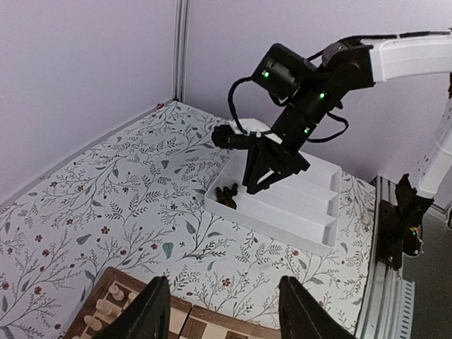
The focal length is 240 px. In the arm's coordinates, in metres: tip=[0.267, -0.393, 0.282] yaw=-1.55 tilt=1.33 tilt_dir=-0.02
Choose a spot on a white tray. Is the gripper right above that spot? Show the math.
White tray: at (295, 212)
Spot straight below the gripper: below the picture
Gap right in the picture: about 0.187 m
Gap up in the picture: about 0.270 m
Picture right, in the arm's axes = (cos(yaw), sin(yaw)) = (cos(-1.55), sin(-1.55)) = (0.021, -1.000)
Picture up, in the arm's axes = (-sin(yaw), cos(yaw)) = (1.000, 0.021)
Move = gap right * picture right + gap up * picture up = 0.187 * (0.021, -1.000) + 0.270 * (1.000, 0.021) = (0.274, -0.181) m
New position = tip + move = (0.267, -0.393) + (0.274, -0.181) = (0.541, -0.574) m
Length of the move = sqrt(0.274^2 + (-0.181)^2) = 0.328 m
Lined up (within 0.02 m)? 0.328 >= 0.02, so no
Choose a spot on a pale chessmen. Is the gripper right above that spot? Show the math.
Pale chessmen: at (116, 293)
Spot straight below the gripper: below the picture
Gap right in the picture: about -0.122 m
Gap up in the picture: about 0.068 m
Picture right, in the arm's axes = (cos(yaw), sin(yaw)) = (cos(-1.55), sin(-1.55)) = (0.021, -1.000)
Picture up, in the arm's axes = (-sin(yaw), cos(yaw)) = (1.000, 0.021)
Move = gap right * picture right + gap up * picture up = -0.122 * (0.021, -1.000) + 0.068 * (1.000, 0.021) = (0.065, 0.123) m
New position = tip + move = (0.267, -0.393) + (0.065, 0.123) = (0.332, -0.270) m
Length of the move = sqrt(0.065^2 + 0.123^2) = 0.139 m
Lined up (within 0.02 m)? 0.139 >= 0.02, so no
